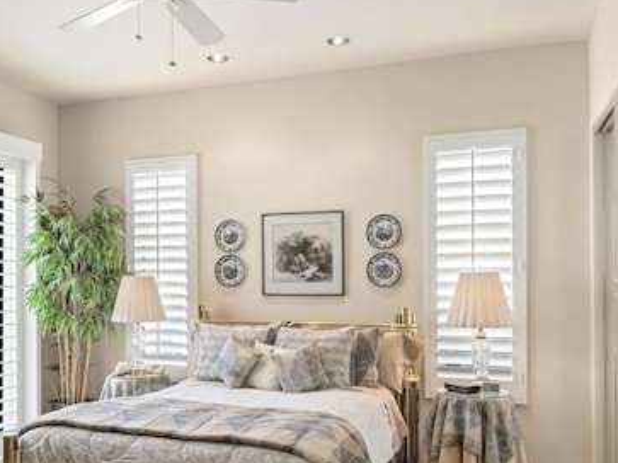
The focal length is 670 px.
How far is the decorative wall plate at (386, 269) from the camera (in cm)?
484.8
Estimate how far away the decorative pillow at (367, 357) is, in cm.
441.6
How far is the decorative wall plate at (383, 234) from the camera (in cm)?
484.8
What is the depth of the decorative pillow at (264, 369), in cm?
436.3
